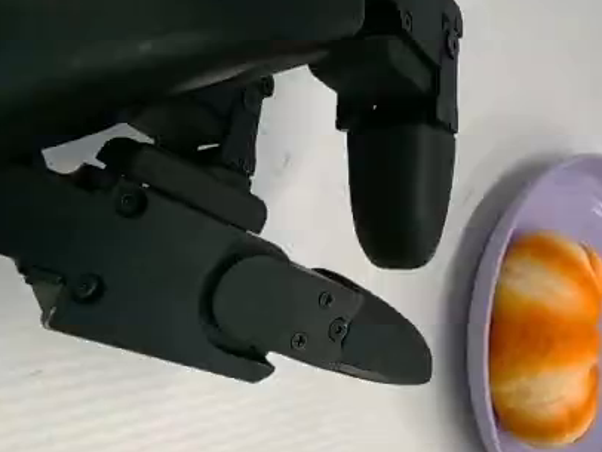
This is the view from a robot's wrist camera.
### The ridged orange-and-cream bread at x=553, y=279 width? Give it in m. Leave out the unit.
0.05

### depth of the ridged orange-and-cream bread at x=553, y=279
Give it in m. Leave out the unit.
0.27

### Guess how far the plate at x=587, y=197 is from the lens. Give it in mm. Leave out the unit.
344

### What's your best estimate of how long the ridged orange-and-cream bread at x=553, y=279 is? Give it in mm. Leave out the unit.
100

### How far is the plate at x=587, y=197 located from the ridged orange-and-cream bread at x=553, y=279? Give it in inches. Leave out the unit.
4

